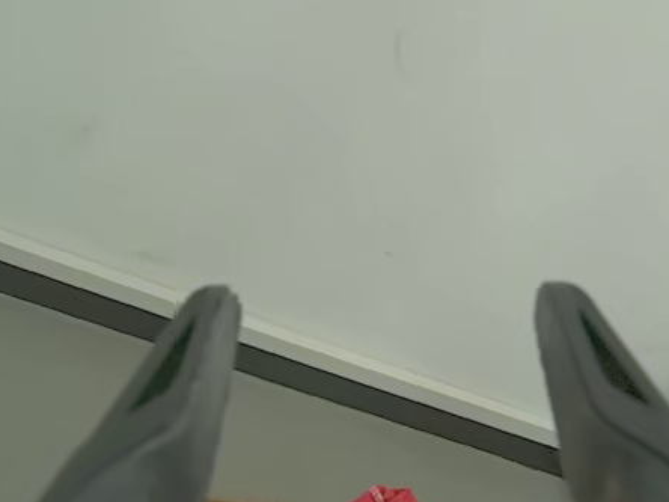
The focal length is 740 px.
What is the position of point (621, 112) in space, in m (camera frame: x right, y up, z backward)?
(0.230, 0.111, -0.574)

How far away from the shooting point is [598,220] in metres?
0.635

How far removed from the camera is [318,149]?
2.018 ft

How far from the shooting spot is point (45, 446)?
0.622 meters

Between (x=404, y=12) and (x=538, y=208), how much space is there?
20.8 centimetres

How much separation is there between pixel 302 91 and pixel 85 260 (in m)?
0.273

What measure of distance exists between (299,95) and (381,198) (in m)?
0.116

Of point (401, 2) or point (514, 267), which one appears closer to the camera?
point (401, 2)

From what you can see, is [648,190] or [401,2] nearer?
[401,2]

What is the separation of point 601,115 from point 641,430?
1.796ft

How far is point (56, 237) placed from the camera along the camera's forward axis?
68.9cm

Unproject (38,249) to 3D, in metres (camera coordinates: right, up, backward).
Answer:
(-0.272, 0.002, -0.692)

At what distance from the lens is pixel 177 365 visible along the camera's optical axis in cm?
9.4

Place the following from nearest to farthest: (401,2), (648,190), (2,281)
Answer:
(401,2), (648,190), (2,281)

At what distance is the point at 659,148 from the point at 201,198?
39.1cm

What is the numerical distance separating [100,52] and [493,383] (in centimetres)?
49.1

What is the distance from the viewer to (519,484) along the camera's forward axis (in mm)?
797

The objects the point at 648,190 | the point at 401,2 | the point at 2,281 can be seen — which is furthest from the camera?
the point at 2,281

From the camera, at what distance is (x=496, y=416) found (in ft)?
2.538

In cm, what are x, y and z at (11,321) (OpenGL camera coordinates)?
(-30.0, -6.6, -70.0)

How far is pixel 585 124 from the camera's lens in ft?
1.912

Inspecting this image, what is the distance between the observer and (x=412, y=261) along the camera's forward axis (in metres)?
0.677
